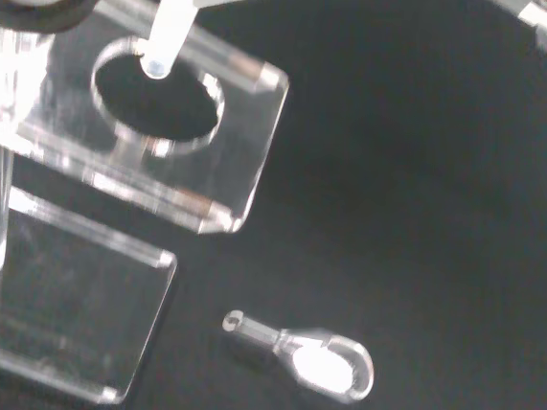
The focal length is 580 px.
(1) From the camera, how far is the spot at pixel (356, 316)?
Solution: I'd estimate 429 mm.
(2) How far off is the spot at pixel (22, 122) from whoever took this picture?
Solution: I'd estimate 190 mm.
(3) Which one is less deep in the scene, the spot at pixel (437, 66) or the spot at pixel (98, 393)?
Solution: The spot at pixel (98, 393) sits closer.
